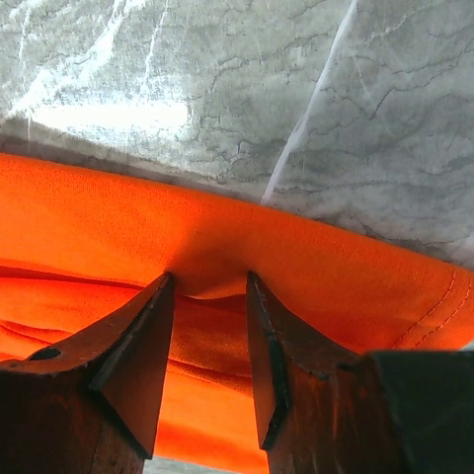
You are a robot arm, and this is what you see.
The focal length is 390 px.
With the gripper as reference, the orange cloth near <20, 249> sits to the left.
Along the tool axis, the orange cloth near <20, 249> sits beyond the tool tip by 0.8 centimetres.
